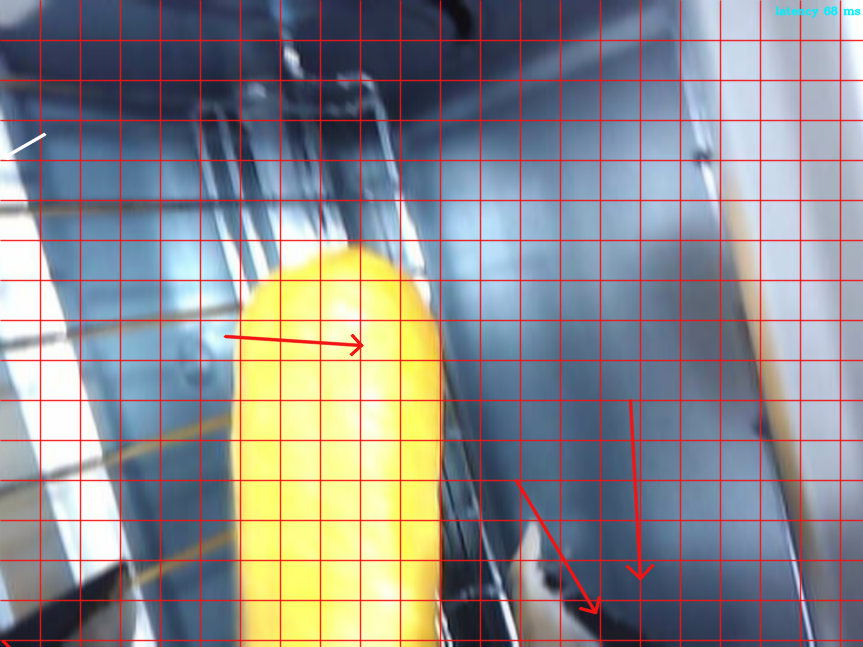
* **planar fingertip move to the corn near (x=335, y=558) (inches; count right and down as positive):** 0.0, -0.5
